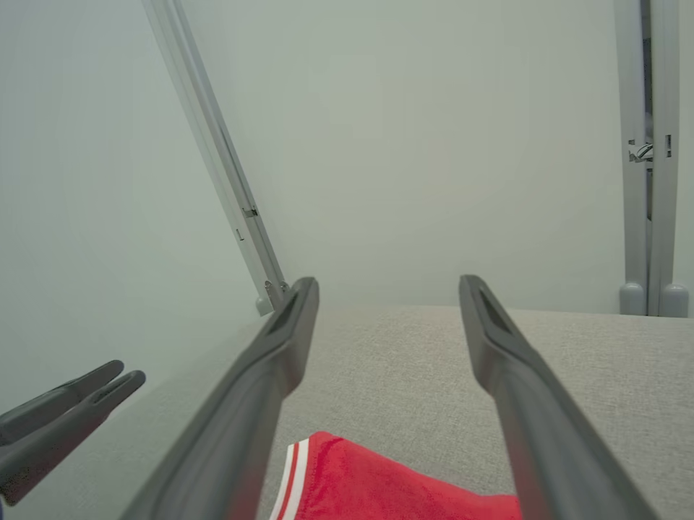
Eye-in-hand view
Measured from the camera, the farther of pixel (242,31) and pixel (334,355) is pixel (242,31).
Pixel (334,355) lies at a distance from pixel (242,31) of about 842 millimetres.
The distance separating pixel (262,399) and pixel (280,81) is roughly 959 millimetres.
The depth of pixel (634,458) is 213 millimetres.
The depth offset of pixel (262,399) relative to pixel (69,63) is -635 millimetres.
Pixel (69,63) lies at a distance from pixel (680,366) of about 1039 millimetres.
